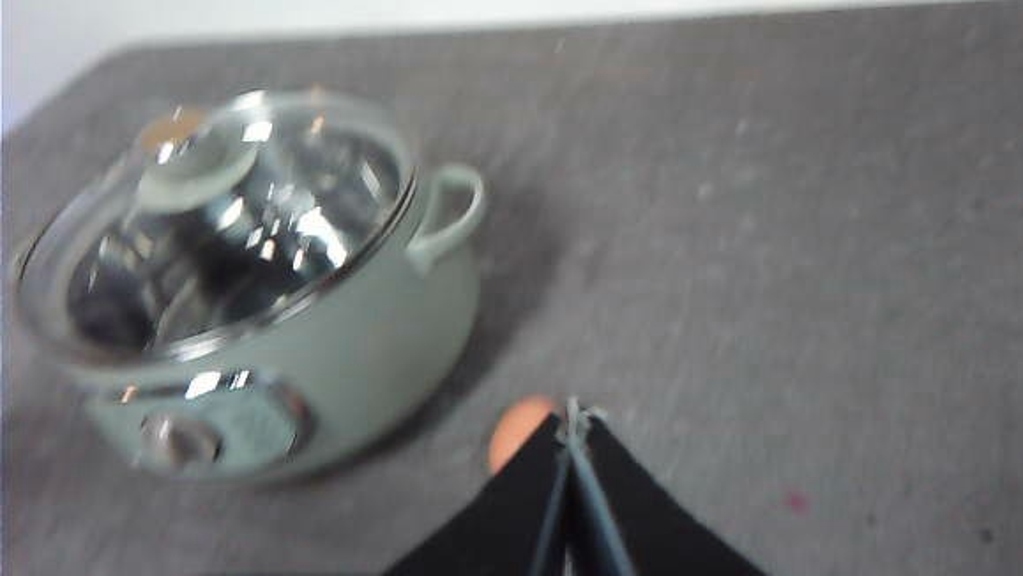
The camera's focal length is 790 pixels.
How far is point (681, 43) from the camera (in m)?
0.75
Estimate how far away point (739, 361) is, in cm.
47.9
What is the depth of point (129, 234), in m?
0.51
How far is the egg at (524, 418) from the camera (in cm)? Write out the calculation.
Real size ~ 4.6 cm
Edges: (487, 455), (547, 397)
Apparent size = sqrt((547 - 487)**2 + (455 - 397)**2) = 83 px
Distance = focal length * real size / apparent size = 790 * 4.6 / 83 = 43.8 cm
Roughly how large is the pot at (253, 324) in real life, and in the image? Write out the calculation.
Real size ~ 22.9 cm
Edges: (106, 438), (406, 146)
Apparent size = sqrt((406 - 106)**2 + (438 - 146)**2) = 419 px
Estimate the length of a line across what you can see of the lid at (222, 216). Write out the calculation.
Real size ~ 21.5 cm
Edges: (61, 346), (364, 103)
Apparent size = sqrt((364 - 61)**2 + (346 - 103)**2) = 388 px
